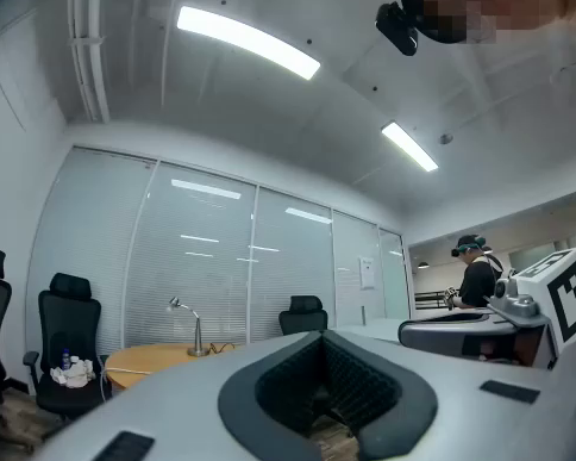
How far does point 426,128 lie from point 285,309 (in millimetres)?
3294

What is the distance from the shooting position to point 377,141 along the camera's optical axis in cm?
257.0

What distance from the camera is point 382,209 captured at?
10.755ft

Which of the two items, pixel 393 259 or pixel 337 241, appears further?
pixel 393 259

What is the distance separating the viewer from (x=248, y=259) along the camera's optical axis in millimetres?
1790

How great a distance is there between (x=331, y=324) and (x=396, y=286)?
66.64 inches

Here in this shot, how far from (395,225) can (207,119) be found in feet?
12.393

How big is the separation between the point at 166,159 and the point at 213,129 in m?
0.727

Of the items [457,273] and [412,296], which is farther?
[457,273]

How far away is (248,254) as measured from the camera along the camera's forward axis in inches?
71.05

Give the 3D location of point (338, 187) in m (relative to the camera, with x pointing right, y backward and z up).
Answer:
(0.806, -2.808, 0.710)

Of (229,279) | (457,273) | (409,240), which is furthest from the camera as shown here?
(457,273)

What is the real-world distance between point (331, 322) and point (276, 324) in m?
0.709

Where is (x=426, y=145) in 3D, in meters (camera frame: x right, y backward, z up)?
(2.296, -2.379, 1.520)

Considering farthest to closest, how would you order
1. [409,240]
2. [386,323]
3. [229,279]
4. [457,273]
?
[457,273] > [409,240] > [386,323] > [229,279]

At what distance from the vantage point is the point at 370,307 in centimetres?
230.6

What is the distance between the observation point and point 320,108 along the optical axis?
2313 mm

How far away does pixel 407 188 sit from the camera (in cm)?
338.3

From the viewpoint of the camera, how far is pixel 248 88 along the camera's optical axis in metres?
2.185

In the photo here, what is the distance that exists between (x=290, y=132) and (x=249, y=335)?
9.170 feet

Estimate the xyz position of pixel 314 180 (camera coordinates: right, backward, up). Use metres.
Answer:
(0.382, -2.597, 0.746)

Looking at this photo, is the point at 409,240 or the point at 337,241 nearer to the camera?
the point at 337,241

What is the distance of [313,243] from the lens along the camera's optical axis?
220.0 cm
